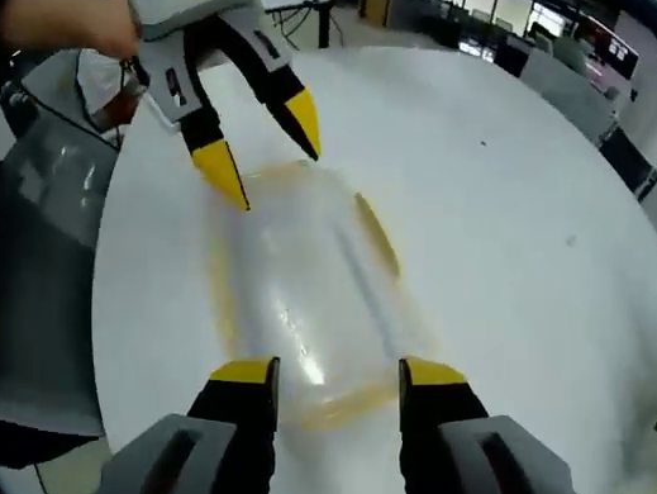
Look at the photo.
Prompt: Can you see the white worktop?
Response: yep

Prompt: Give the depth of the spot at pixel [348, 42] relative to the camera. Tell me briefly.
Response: Depth: 271.7 centimetres.

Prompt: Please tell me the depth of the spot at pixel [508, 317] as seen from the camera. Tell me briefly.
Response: 22.0 centimetres from the camera.

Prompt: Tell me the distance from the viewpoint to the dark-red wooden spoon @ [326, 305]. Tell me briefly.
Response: I can't find the dark-red wooden spoon in this picture.

